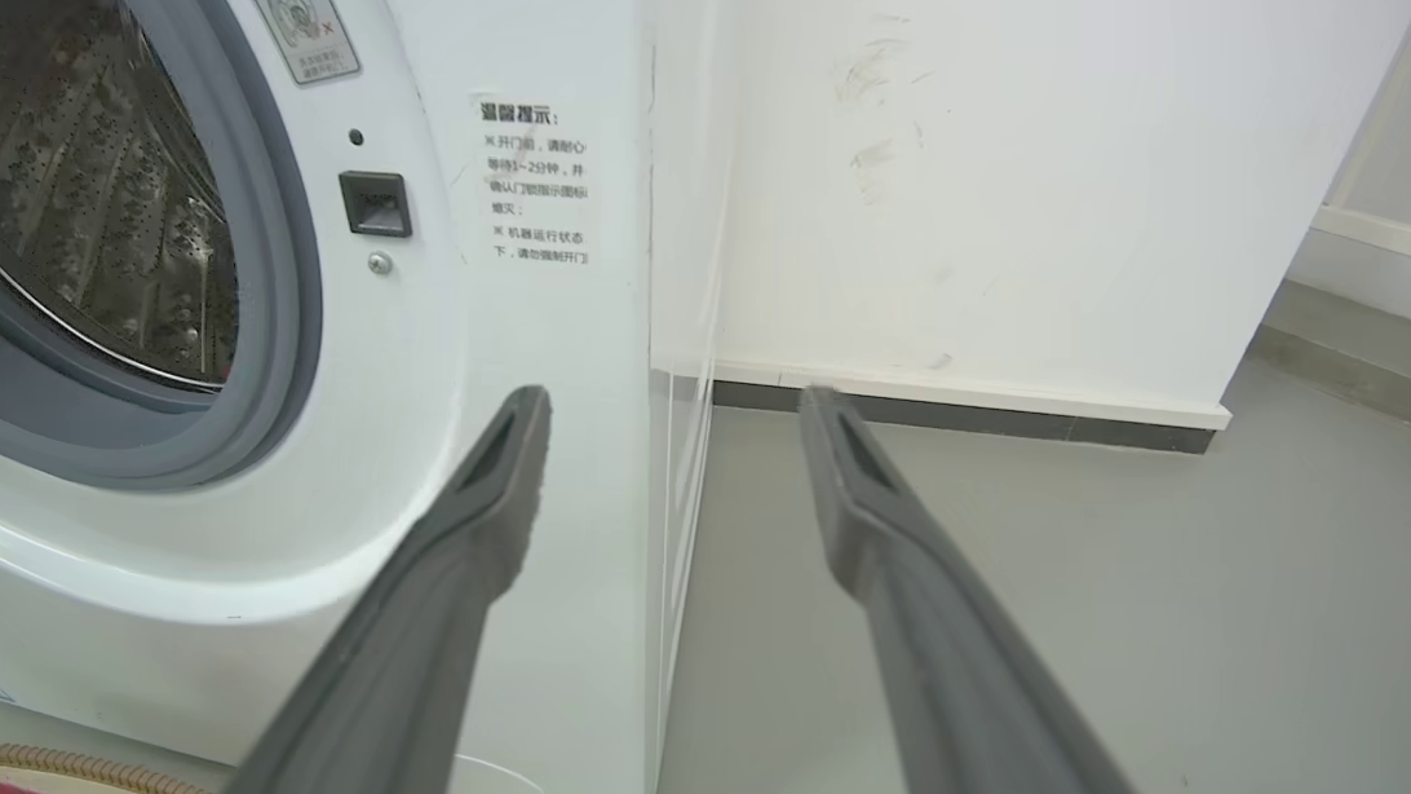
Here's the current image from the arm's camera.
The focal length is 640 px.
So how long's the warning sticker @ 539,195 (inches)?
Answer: 1.9 in
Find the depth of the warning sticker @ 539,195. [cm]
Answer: 19.0 cm
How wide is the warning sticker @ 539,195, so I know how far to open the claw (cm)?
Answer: 3.4 cm
